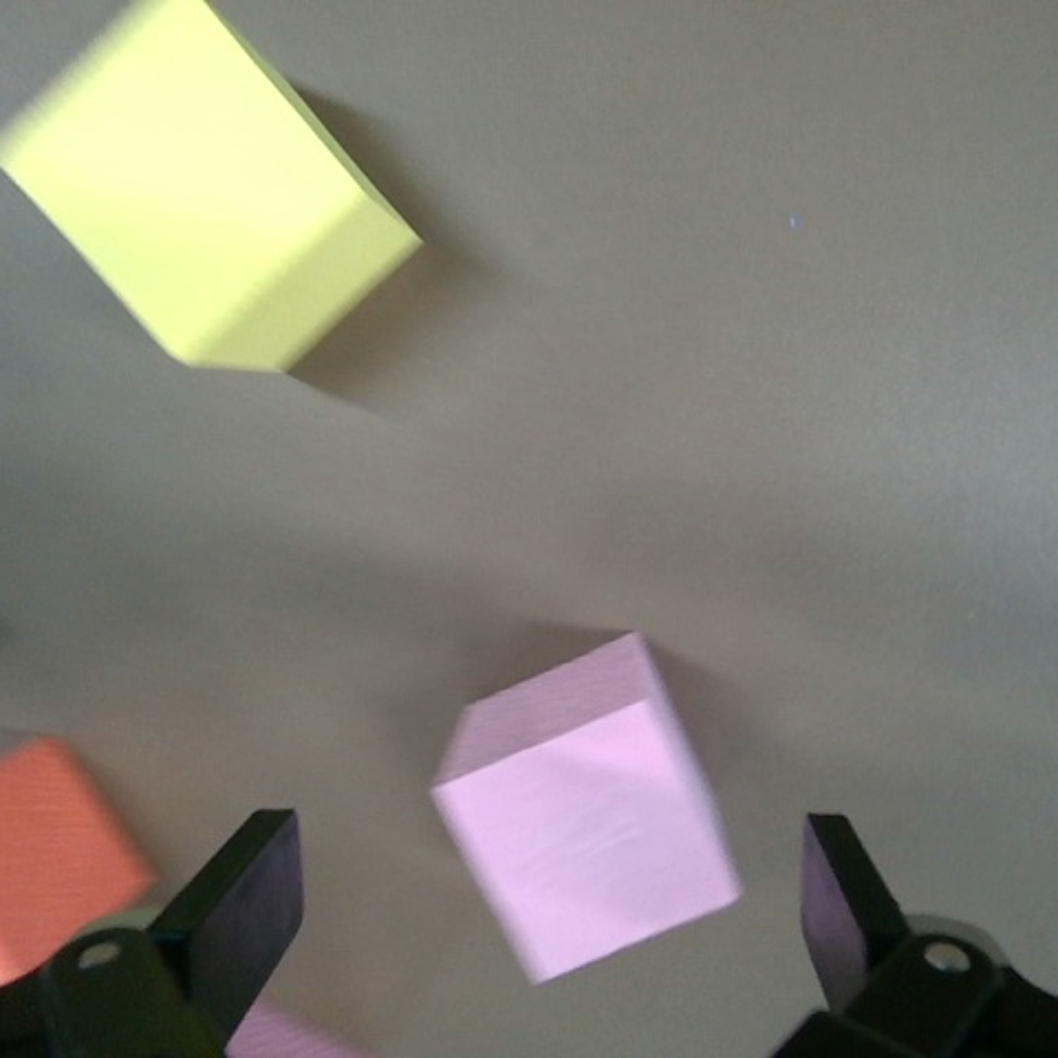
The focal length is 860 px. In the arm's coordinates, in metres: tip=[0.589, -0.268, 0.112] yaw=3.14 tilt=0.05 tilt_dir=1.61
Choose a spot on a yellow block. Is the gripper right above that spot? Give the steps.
Yellow block: at (168, 153)
Spot straight below the gripper: (563, 753)
Offset right in the picture ~ -0.085 m
Offset up in the picture ~ 0.146 m
Picture right, in the arm's axes = (cos(yaw), sin(yaw)) = (cos(3.14), sin(3.14)) = (-1.000, 0.002)
Picture up, in the arm's axes = (-sin(yaw), cos(yaw)) = (-0.002, -1.000)
Move = offset right * picture right + offset up * picture up = -0.085 * (-1.000, 0.002) + 0.146 * (-0.002, -1.000) = (0.085, -0.146) m
Goal = tip + move = (0.589, -0.268) + (0.085, -0.146) = (0.674, -0.414) m
Distance to move = sqrt(0.085**2 + (-0.146)**2) = 0.169 m
Lined up (within 0.02 m)? 0.169 >= 0.02, so no
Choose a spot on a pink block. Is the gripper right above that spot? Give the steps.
Pink block: at (569, 794)
Spot straight below the gripper: (563, 753)
Offset right in the picture ~ 0.002 m
Offset up in the picture ~ -0.011 m
Picture right, in the arm's axes = (cos(yaw), sin(yaw)) = (cos(3.14), sin(3.14)) = (-1.000, 0.002)
Picture up, in the arm's axes = (-sin(yaw), cos(yaw)) = (-0.002, -1.000)
Move = offset right * picture right + offset up * picture up = 0.002 * (-1.000, 0.002) + (-0.011) * (-0.002, -1.000) = (-0.002, 0.011) m
Goal = tip + move = (0.589, -0.268) + (-0.002, 0.011) = (0.587, -0.257) m
Distance to move = sqrt((-0.002)**2 + 0.011**2) = 0.011 m
Lined up (within 0.02 m)? 0.011 < 0.02, so yes
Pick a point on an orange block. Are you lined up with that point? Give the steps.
Orange block: at (12, 858)
Spot straight below the gripper: (563, 753)
Offset right in the picture ~ -0.162 m
Offset up in the picture ~ -0.039 m
Picture right, in the arm's axes = (cos(yaw), sin(yaw)) = (cos(3.14), sin(3.14)) = (-1.000, 0.002)
Picture up, in the arm's axes = (-sin(yaw), cos(yaw)) = (-0.002, -1.000)
Move = offset right * picture right + offset up * picture up = -0.162 * (-1.000, 0.002) + (-0.039) * (-0.002, -1.000) = (0.162, 0.039) m
Goal = tip + move = (0.589, -0.268) + (0.162, 0.039) = (0.751, -0.229) m
Distance to move = sqrt(0.162**2 + 0.039**2) = 0.167 m
Lined up (within 0.02 m)? 0.167 >= 0.02, so no
